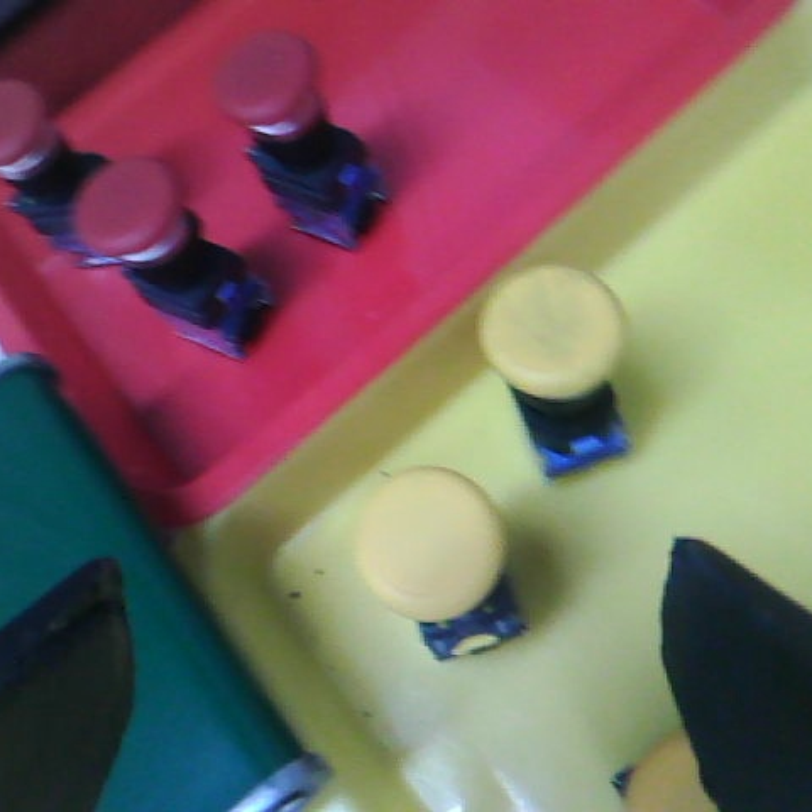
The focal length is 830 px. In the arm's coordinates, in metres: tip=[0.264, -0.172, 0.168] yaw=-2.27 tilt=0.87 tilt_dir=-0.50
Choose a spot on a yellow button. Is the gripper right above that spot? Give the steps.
Yellow button: pixel (428, 537)
Where the gripper would land: (534, 732)
Gap right in the image ≈ -0.012 m
Gap up in the image ≈ 0.037 m
Image right, in the arm's axes = (cos(yaw), sin(yaw)) = (cos(-2.27), sin(-2.27)) = (-0.644, -0.765)
Image up, in the arm's axes = (-sin(yaw), cos(yaw)) = (0.765, -0.644)
Move = gap right × image right + gap up × image up = -0.012 × (-0.644, -0.765) + 0.037 × (0.765, -0.644) = (0.036, -0.015) m
New position = tip + move = (0.264, -0.172) + (0.036, -0.015) = (0.300, -0.187) m
Distance to move = √(0.036² + (-0.015)²) = 0.039 m
Lined up (within 0.02 m)? 0.039 ≥ 0.02, so no
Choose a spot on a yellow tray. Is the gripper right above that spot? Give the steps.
Yellow tray: pixel (762, 241)
Where the gripper would land: (534, 732)
Gap right in the image ≈ 0.097 m
Gap up in the image ≈ 0.157 m
Image right, in the arm's axes = (cos(yaw), sin(yaw)) = (cos(-2.27), sin(-2.27)) = (-0.644, -0.765)
Image up, in the arm's axes = (-sin(yaw), cos(yaw)) = (0.765, -0.644)
Move = gap right × image right + gap up × image up = 0.097 × (-0.644, -0.765) + 0.157 × (0.765, -0.644) = (0.058, -0.175) m
New position = tip + move = (0.264, -0.172) + (0.058, -0.175) = (0.322, -0.347) m
Distance to move = √(0.058² + (-0.175)²) = 0.184 m
Lined up (within 0.02 m)? 0.184 ≥ 0.02, so no
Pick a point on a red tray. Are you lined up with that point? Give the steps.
Red tray: pixel (496, 110)
Where the gripper would land: (534, 732)
Gap right in the image ≈ 0.009 m (measured in the arm's xy plane; from this camera angle, the point appears left of the landing spot)
Gap up in the image ≈ 0.239 m
Image right, in the arm's axes = (cos(yaw), sin(yaw)) = (cos(-2.27), sin(-2.27)) = (-0.644, -0.765)
Image up, in the arm's axes = (-sin(yaw), cos(yaw)) = (0.765, -0.644)
Move = gap right × image right + gap up × image up = 0.009 × (-0.644, -0.765) + 0.239 × (0.765, -0.644) = (0.177, -0.161) m
New position = tip + move = (0.264, -0.172) + (0.177, -0.161) = (0.441, -0.333) m
Distance to move = √(0.177² + (-0.161)²) = 0.239 m
Lined up (within 0.02 m)? 0.239 ≥ 0.02, so no
